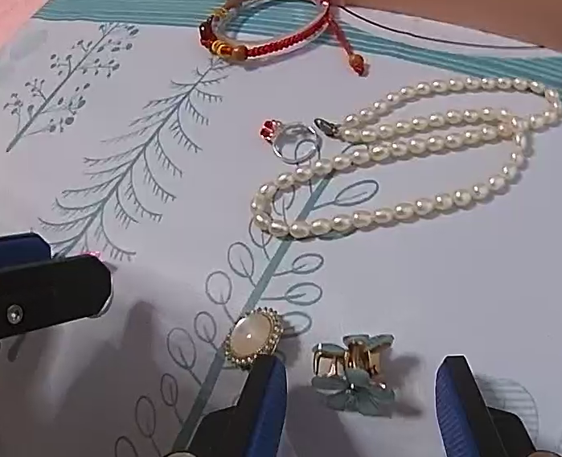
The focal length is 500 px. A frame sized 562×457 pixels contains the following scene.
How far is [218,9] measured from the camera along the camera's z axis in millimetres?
242

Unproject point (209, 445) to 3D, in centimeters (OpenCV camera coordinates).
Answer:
(-1.5, 4.1, 8.7)

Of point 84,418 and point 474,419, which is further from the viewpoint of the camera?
point 84,418

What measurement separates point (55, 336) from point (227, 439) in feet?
0.356

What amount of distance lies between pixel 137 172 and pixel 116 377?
0.086 meters

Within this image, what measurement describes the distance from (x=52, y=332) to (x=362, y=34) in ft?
0.590

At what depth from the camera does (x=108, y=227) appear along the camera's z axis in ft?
0.613

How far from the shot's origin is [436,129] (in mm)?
169

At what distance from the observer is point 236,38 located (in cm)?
23.5

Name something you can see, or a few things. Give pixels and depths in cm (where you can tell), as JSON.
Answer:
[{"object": "red cord bracelet", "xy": [270, 24]}, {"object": "small teal flower clip", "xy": [354, 371], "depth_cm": 12.0}, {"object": "pearl brooch", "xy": [255, 336], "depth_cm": 13.9}, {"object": "pearl necklace", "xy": [403, 158]}]

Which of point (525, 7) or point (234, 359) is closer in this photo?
point (234, 359)

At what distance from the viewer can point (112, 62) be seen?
0.842 ft

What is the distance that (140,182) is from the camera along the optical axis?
195mm

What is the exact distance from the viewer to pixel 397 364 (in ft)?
0.422

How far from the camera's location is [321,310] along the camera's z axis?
5.66 inches

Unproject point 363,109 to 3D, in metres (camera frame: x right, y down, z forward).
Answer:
(0.030, -0.045, 0.181)

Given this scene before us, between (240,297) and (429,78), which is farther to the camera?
(429,78)

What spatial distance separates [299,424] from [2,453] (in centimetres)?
11.5
